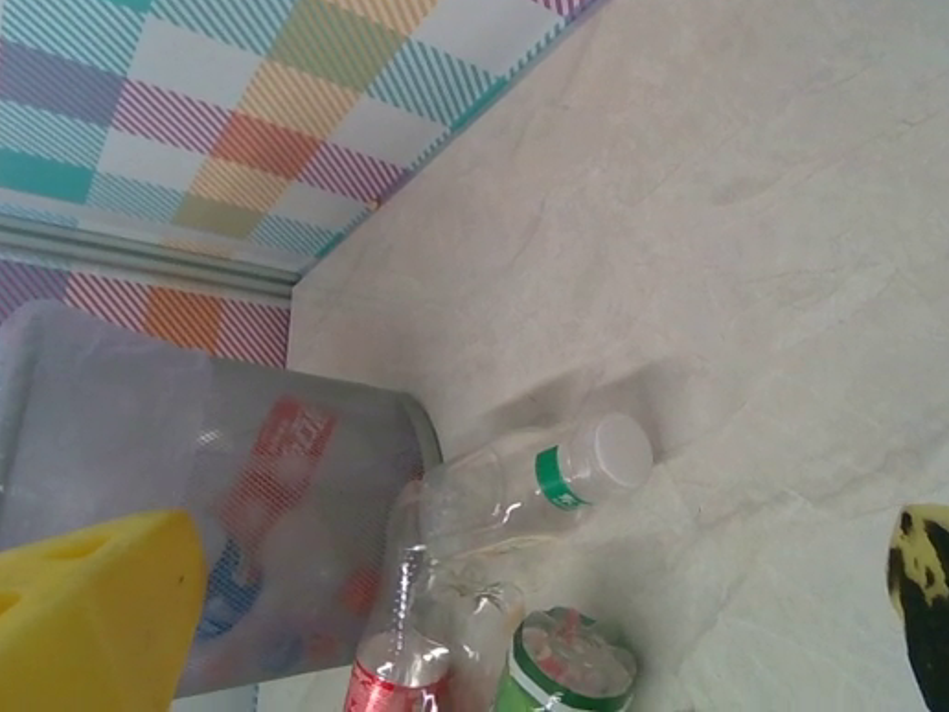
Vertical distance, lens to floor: 11.2 inches.
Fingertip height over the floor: 8.8 inches.
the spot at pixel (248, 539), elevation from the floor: 5.6 inches.
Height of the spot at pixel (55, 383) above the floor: 10.3 inches.
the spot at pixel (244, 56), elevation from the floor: 7.0 inches.
